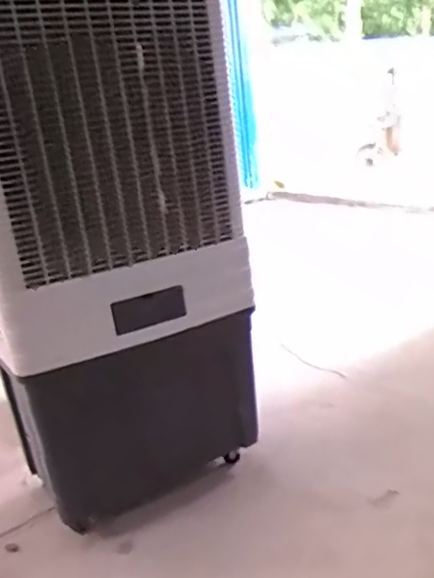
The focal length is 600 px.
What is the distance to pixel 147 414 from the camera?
1.216m

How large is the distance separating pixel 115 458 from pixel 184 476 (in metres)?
0.243

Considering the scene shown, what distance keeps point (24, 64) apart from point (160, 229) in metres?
0.388

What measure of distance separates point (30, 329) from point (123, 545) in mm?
508

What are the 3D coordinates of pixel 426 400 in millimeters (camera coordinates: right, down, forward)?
(647, 345, 1816)

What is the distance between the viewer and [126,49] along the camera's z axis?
1.169 m

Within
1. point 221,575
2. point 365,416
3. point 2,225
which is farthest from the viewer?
point 365,416

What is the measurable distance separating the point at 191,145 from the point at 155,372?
471mm

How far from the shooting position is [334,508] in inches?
52.57

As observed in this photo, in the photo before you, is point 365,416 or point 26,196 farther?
point 365,416

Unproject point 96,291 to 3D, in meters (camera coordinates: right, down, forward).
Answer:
(-0.242, 0.006, 1.200)

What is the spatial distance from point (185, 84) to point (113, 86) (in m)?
0.158

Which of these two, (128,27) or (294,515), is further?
(294,515)

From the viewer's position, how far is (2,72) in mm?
1083

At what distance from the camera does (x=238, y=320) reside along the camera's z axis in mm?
1346

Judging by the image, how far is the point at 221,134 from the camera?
128.9 centimetres

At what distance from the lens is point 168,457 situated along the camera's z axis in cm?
132.1

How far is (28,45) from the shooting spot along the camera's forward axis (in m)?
1.079

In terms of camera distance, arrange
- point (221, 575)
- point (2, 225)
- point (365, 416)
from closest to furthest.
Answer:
point (2, 225) → point (221, 575) → point (365, 416)

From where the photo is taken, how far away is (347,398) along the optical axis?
1.848m

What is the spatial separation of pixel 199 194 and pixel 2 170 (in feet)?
1.318

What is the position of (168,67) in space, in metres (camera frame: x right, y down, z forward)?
(-0.096, -0.440, 1.227)

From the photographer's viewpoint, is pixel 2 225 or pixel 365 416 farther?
pixel 365 416
